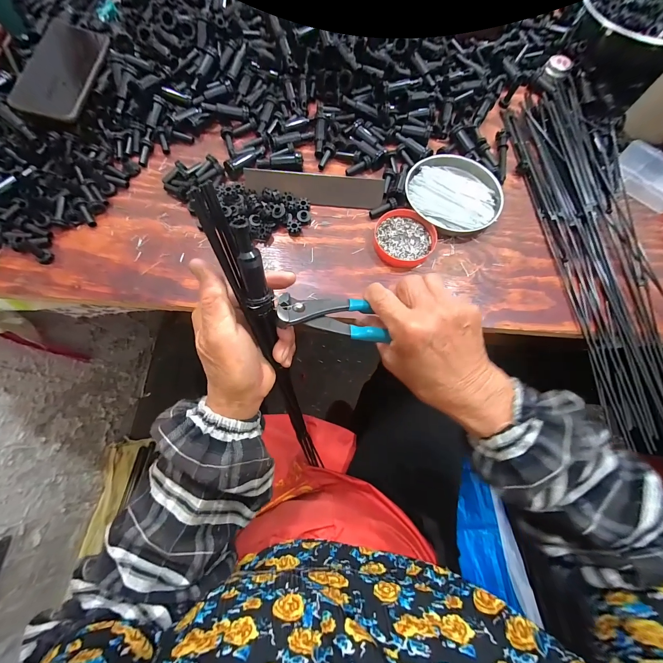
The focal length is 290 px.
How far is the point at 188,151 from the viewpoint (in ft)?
1.451

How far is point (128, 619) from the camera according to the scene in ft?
0.665

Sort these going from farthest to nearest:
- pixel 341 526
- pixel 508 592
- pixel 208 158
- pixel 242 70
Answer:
pixel 508 592 > pixel 242 70 > pixel 208 158 > pixel 341 526

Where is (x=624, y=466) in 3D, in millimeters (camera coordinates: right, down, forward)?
(232, 107, 231)

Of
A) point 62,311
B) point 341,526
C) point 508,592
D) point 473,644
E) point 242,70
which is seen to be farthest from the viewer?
point 508,592

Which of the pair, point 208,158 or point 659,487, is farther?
point 208,158

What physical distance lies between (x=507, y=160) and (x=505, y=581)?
1.003 metres

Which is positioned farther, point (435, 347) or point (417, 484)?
point (417, 484)

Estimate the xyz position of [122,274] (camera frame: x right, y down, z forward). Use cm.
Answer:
(-26.1, -7.1, 36.5)

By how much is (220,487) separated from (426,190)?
437 millimetres

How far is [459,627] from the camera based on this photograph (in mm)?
196

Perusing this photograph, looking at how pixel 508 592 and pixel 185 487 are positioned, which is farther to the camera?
pixel 508 592

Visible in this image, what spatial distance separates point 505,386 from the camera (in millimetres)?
231

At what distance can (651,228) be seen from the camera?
43.3 cm

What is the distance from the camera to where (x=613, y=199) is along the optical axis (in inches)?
15.97

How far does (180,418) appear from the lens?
23.2 cm

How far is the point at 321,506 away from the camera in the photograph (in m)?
0.353

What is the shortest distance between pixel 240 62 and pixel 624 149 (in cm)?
62.1

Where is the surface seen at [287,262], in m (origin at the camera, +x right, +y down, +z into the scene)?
(-0.057, -0.091, 0.380)

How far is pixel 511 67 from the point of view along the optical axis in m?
0.499

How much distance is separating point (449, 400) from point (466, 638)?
15.2cm

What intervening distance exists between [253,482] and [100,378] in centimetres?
88.2

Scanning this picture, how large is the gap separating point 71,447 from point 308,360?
0.723m
